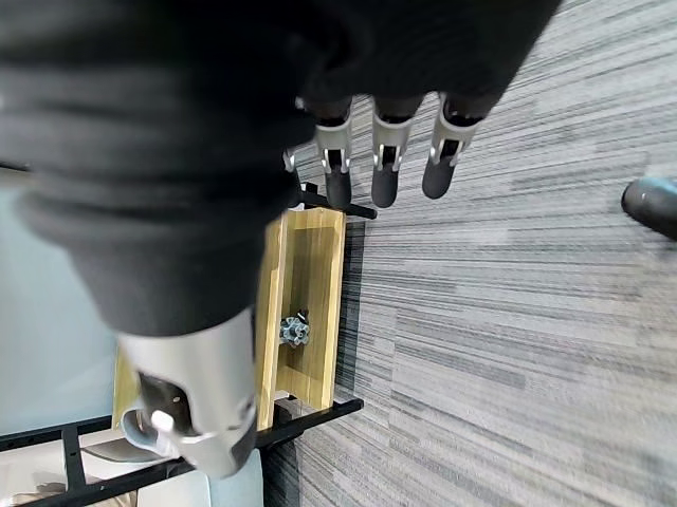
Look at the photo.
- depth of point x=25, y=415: 0.66 metres
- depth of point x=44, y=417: 0.68 metres
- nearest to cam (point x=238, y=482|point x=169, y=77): point x=169, y=77
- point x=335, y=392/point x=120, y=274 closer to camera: point x=120, y=274
